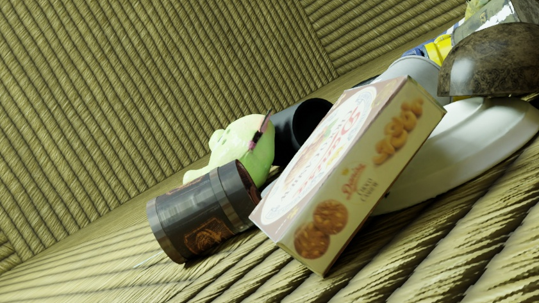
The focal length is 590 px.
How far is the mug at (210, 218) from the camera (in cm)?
66.8
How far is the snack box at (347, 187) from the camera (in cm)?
45.3
